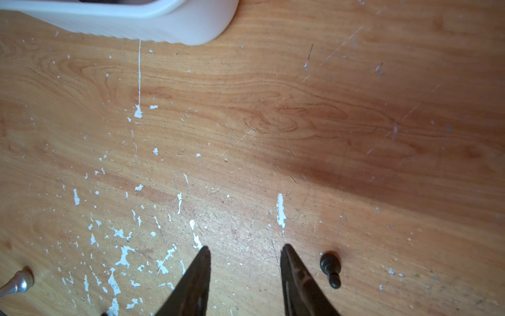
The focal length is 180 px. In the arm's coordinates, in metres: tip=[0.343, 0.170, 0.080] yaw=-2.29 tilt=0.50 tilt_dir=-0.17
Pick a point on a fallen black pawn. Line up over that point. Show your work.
Fallen black pawn: pixel (331, 267)
Going straight down, the gripper lands at: (268, 211)
Gap right in the picture ≈ 0.051 m
Gap up in the picture ≈ -0.032 m
Picture right, in the arm's axes = (cos(yaw), sin(yaw)) = (cos(-2.29), sin(-2.29)) = (-0.659, -0.752)
Picture up, in the arm's axes = (-sin(yaw), cos(yaw)) = (0.752, -0.659)
Move = gap right × picture right + gap up × picture up = 0.051 × (-0.659, -0.752) + (-0.032) × (0.752, -0.659) = (-0.058, -0.017) m
New position = tip + move = (0.343, 0.170) + (-0.058, -0.017) = (0.285, 0.153) m
Distance to move = √((-0.058)² + (-0.017)²) = 0.060 m
Lined up already (within 0.02 m)? 0.060 ≥ 0.02, so no
